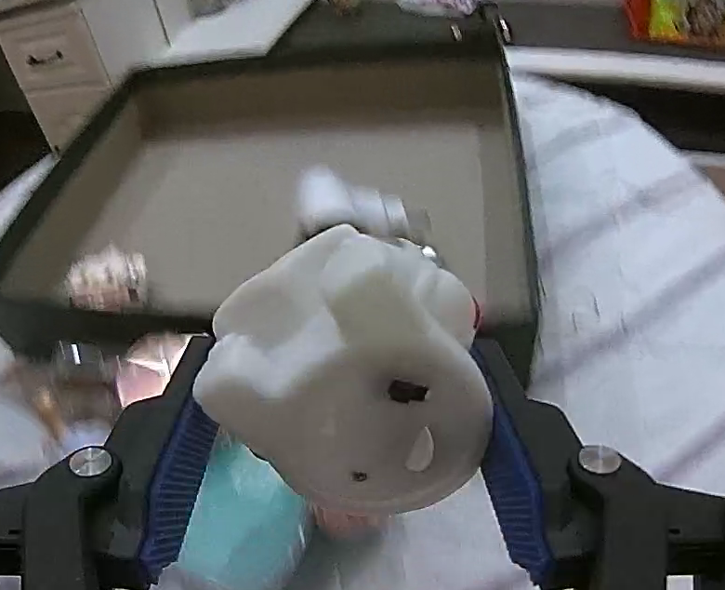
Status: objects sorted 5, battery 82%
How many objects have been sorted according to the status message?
The status message says 5 objects have been sorted.
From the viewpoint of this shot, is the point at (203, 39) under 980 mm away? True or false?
false
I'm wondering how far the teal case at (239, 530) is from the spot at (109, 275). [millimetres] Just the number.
161
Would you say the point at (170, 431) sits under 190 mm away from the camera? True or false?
true
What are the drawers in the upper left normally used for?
They are normally used for storing household things.
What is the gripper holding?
A white, lumpy object with a rounded base
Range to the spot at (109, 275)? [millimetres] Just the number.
282
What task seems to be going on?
Small objects seem to be being moved between the table and a large open box.
